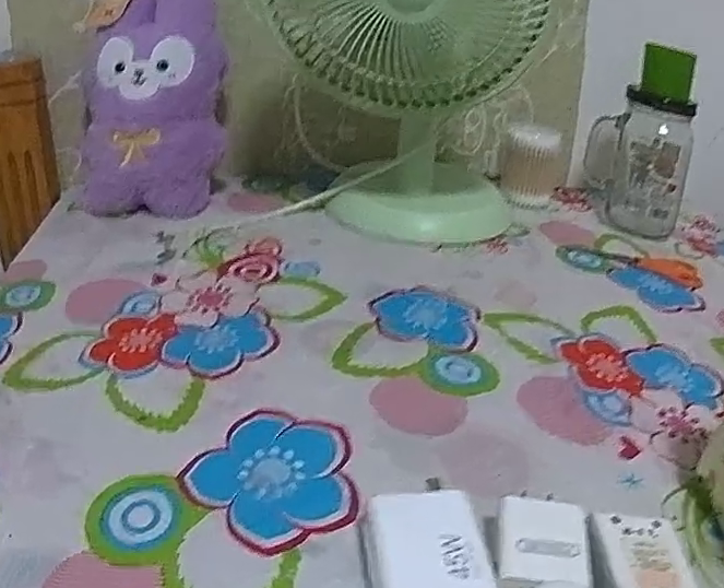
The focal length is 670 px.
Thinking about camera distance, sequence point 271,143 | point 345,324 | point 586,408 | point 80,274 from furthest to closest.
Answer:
point 271,143 > point 80,274 > point 345,324 > point 586,408

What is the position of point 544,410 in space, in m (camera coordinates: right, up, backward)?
(0.105, -0.064, -0.372)

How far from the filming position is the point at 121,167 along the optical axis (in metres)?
0.566

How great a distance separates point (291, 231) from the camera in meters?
0.570

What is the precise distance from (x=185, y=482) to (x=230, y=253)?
0.257 meters

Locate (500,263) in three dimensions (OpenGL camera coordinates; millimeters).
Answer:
(113, 26, -541)

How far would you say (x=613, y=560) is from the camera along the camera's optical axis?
24.8 centimetres

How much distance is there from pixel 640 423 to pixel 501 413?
0.286 ft

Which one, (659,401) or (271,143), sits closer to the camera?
(659,401)

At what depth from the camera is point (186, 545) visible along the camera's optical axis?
0.269 meters

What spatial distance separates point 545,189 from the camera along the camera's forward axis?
0.666 m

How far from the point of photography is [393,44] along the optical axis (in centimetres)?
45.5

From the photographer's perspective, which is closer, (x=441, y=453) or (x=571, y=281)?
(x=441, y=453)

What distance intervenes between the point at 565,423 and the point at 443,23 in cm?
27.9

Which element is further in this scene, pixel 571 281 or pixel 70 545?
pixel 571 281

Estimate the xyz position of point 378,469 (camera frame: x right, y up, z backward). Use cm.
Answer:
(0.9, -8.5, -32.2)

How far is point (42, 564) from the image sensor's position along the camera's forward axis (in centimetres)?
25.0

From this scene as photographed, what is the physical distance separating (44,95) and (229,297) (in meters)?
0.347

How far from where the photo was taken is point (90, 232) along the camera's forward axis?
0.560 meters

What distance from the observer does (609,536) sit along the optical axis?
259mm

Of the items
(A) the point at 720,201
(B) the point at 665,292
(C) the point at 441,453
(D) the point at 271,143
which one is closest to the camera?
(C) the point at 441,453

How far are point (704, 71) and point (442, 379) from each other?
22.69 inches

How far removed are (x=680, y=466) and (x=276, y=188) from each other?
46.0 cm
